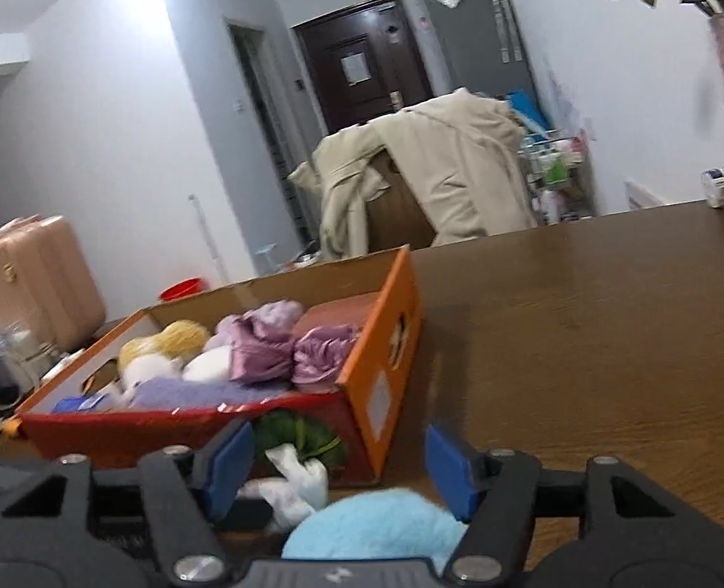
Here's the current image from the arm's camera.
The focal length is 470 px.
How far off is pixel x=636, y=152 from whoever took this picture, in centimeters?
~113.3 cm
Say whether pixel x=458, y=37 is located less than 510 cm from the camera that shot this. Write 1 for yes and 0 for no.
1
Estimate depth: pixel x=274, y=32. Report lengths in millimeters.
~4046 mm
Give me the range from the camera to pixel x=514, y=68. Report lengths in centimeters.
~261.4 cm
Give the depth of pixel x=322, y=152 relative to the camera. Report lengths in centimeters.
~118.9 cm
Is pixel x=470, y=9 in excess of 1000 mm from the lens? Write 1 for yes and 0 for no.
1
